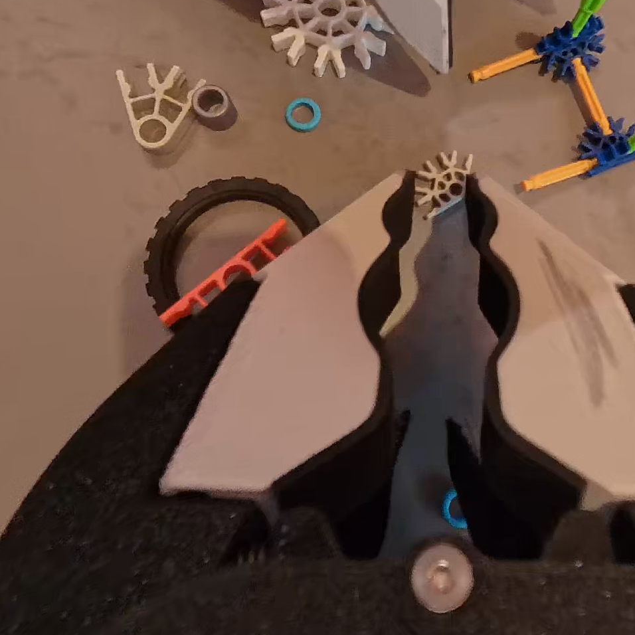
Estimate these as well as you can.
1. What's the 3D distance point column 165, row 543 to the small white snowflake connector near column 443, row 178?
112 mm.
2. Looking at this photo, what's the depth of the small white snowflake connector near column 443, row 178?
145 mm.
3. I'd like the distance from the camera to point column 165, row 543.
67 mm.
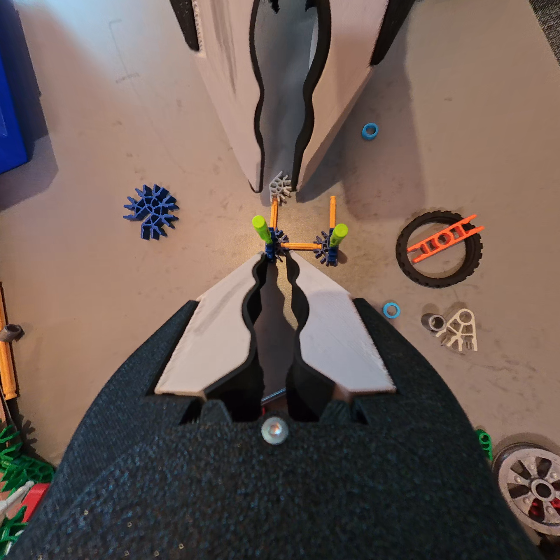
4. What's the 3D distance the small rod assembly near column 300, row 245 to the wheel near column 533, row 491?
177 mm.
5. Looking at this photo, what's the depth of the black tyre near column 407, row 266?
138 mm.
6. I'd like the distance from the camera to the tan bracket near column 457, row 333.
132 mm.
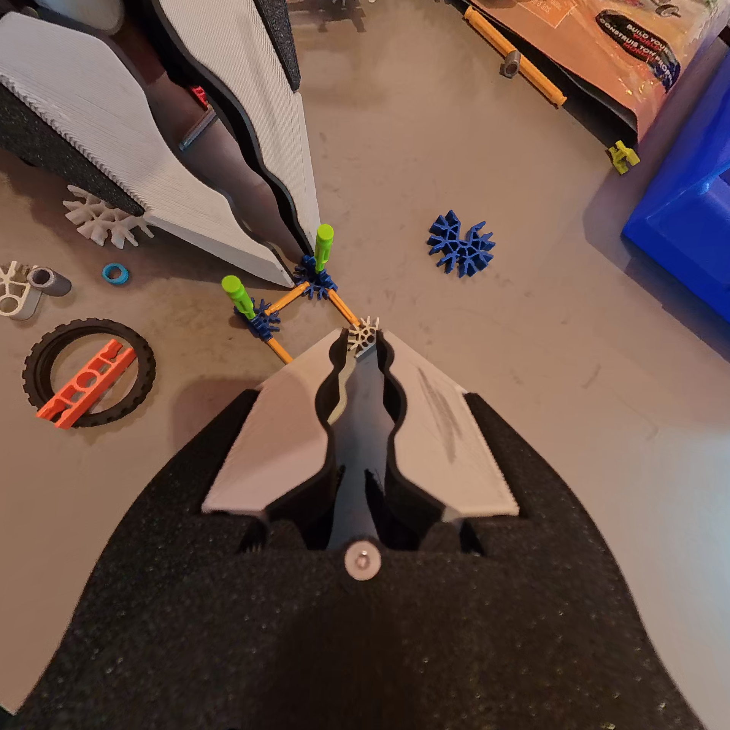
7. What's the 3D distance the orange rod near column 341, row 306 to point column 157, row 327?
85 mm.
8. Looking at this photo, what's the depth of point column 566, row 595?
51 mm.
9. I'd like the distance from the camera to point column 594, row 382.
175 mm.
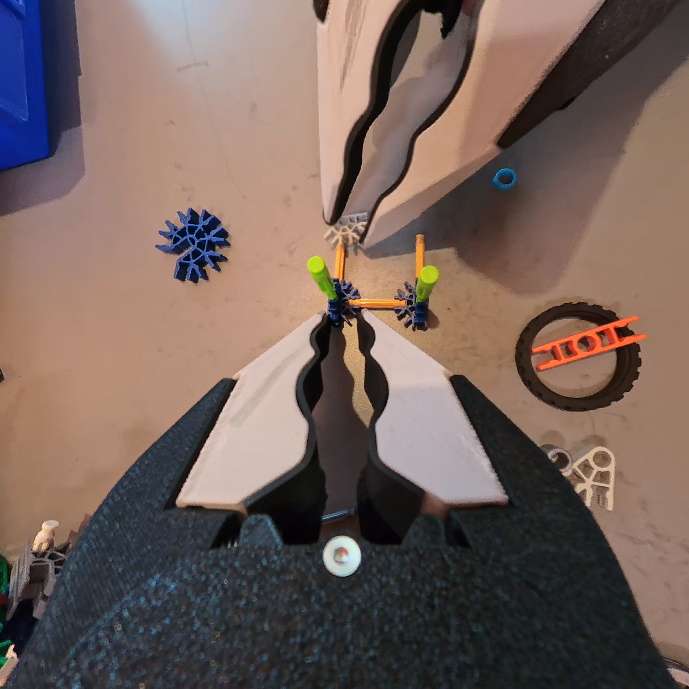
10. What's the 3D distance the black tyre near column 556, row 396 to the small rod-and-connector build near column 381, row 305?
82 mm.
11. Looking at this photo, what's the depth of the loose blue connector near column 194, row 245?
167 mm.
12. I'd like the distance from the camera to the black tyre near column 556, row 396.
129 mm.
